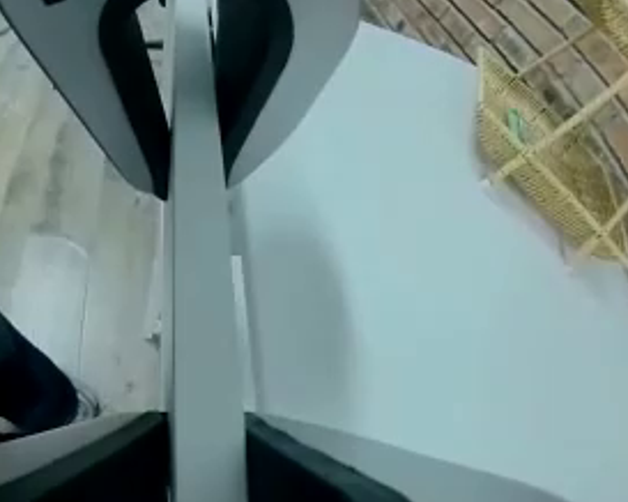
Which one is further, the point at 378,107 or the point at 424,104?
the point at 424,104

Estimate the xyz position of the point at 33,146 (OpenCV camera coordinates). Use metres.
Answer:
(-0.880, -0.354, 0.856)

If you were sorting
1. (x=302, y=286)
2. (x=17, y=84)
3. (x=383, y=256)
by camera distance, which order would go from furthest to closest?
1. (x=17, y=84)
2. (x=383, y=256)
3. (x=302, y=286)

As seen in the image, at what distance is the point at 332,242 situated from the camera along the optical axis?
0.773 feet

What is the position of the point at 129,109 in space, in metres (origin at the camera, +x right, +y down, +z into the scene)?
(-0.055, -0.045, 0.093)

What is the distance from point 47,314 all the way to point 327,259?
2.722ft

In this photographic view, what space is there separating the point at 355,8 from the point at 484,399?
248mm

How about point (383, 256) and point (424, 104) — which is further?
point (424, 104)

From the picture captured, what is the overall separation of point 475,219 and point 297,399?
0.788ft

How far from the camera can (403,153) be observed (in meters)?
0.33

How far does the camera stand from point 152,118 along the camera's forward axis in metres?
0.11

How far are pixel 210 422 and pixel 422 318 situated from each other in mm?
187

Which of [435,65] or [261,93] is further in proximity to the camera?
[435,65]

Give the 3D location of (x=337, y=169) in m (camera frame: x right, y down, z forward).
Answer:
(0.019, -0.063, 0.274)

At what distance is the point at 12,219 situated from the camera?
73.3 centimetres

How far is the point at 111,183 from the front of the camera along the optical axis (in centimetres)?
94.0

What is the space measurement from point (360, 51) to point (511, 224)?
0.859 feet

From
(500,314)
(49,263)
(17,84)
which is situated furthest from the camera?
(17,84)

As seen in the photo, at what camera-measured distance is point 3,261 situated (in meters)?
0.68

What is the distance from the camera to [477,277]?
28.7cm

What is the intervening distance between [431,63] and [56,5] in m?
0.53

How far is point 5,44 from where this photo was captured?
3.204 ft

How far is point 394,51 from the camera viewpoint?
455 millimetres
